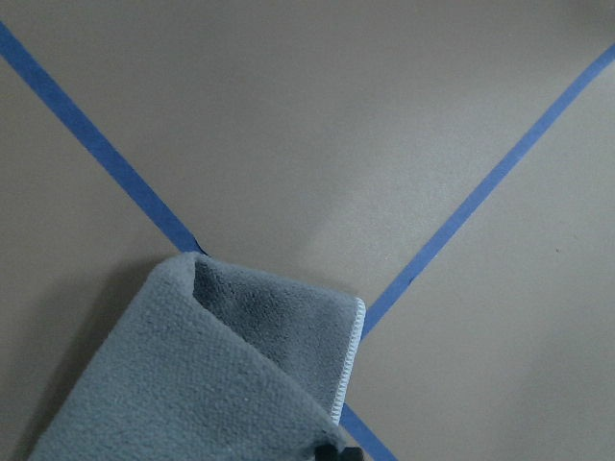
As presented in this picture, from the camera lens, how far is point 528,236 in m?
0.307

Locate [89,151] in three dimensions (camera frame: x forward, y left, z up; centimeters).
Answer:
(21.4, 10.5, 3.9)

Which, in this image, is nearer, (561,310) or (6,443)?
(6,443)

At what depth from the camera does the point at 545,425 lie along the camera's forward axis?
0.306 metres

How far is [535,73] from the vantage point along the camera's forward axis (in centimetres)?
31.6

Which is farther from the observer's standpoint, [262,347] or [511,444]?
[511,444]

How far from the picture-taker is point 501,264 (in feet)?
0.978

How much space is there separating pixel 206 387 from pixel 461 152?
214 millimetres

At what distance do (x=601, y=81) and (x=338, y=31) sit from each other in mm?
220

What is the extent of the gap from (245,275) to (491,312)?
171mm

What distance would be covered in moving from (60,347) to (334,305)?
133 mm

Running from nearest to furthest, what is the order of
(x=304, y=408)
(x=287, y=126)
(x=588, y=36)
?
(x=304, y=408) < (x=287, y=126) < (x=588, y=36)

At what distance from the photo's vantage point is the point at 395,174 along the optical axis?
272mm

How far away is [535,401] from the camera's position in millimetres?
304

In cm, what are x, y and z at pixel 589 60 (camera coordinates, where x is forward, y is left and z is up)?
(33.5, -21.3, 13.0)

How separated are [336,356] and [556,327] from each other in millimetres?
180

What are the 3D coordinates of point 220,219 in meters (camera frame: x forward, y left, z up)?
(0.235, 0.046, 0.007)

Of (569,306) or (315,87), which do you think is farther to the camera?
(569,306)

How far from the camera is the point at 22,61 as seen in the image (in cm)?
20.5

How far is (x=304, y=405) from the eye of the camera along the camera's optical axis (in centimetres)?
17.5

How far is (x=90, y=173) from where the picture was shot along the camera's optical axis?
0.702 feet

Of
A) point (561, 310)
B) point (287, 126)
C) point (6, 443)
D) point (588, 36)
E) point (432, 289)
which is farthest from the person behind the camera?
point (588, 36)

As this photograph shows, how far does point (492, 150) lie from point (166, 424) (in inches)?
10.02
